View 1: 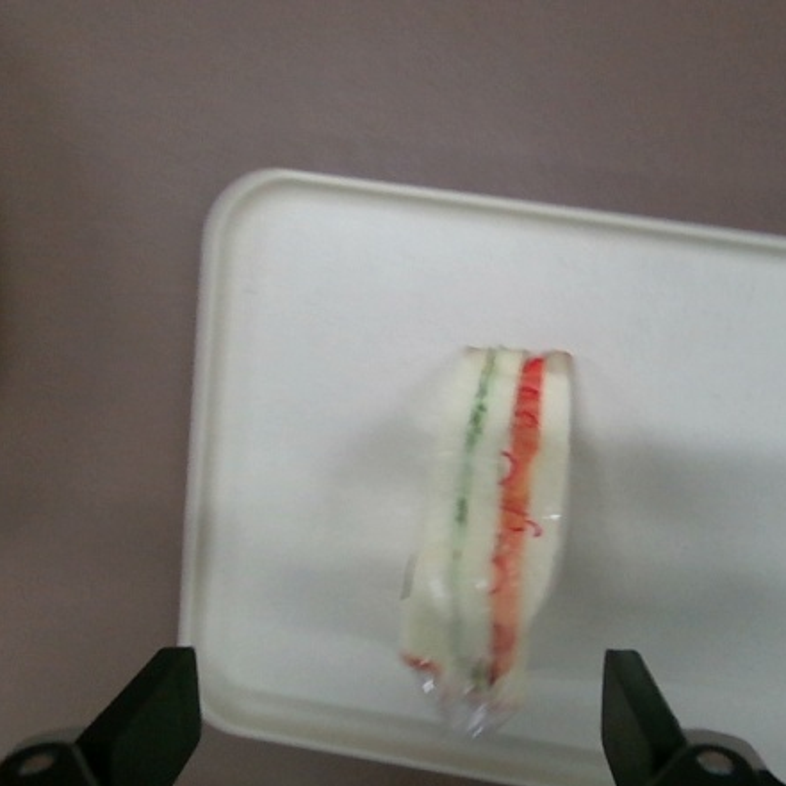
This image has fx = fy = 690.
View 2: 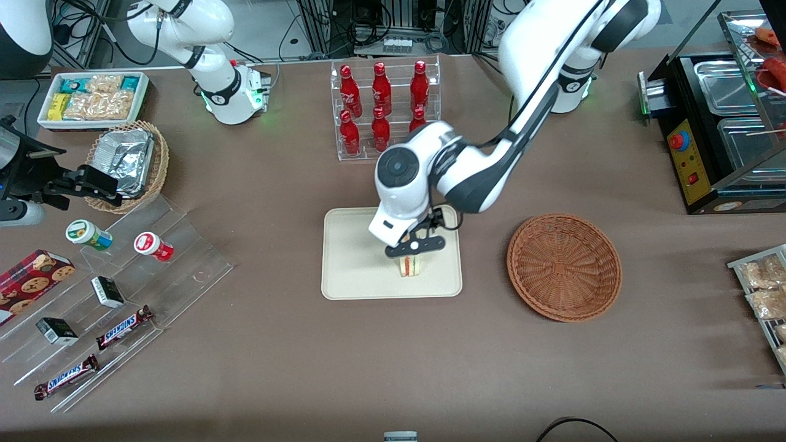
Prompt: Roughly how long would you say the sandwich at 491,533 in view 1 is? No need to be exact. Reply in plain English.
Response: It comes to about 15cm.

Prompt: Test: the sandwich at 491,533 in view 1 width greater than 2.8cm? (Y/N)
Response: Y

